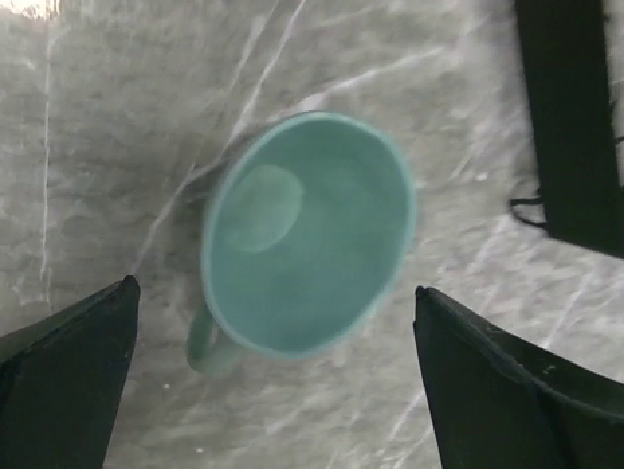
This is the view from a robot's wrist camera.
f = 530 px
At what distance from the camera does the spot at pixel (365, 405) appear? In m, please.
0.31 m
Guess how far the spot at pixel (357, 153) is from the lens. In m, please.
0.21 m
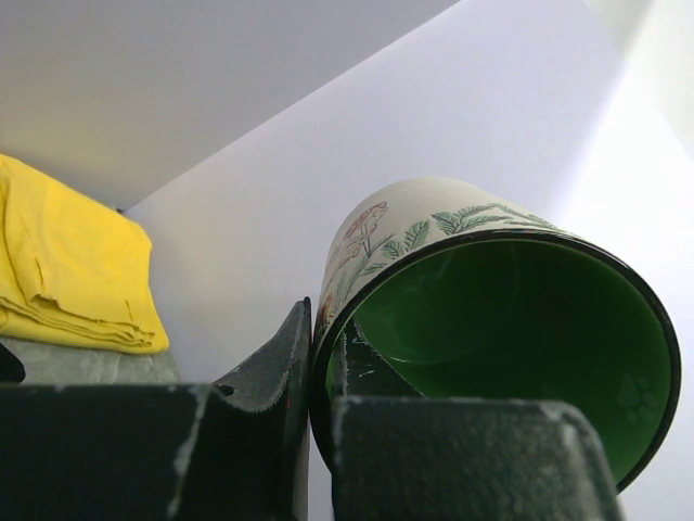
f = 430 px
At what distance from the camera does the spot at pixel (256, 335) appear? In m, please.
0.72 m
Guess how far the spot at pixel (240, 393) is from the lens. In m, please.
0.07 m
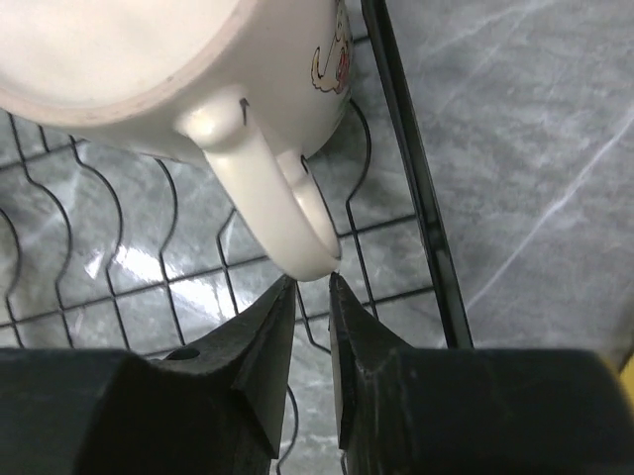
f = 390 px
At what distance from the camera does the spot at pixel (304, 234) appear? In m, please.
0.11 m
Guess how far the spot at pixel (535, 47) is from the lens. In m, please.
0.19 m
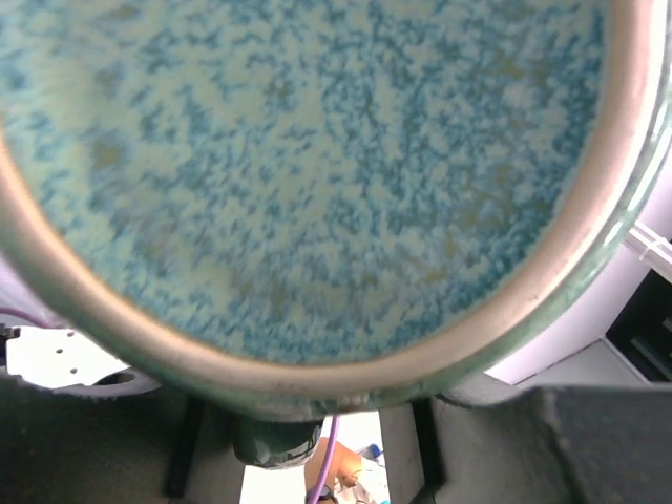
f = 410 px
At what distance from the camera does the spot at pixel (253, 336) appear? In m, please.
0.06 m
Guess how far the spot at pixel (223, 323) is from the lens. In m, please.
0.06 m
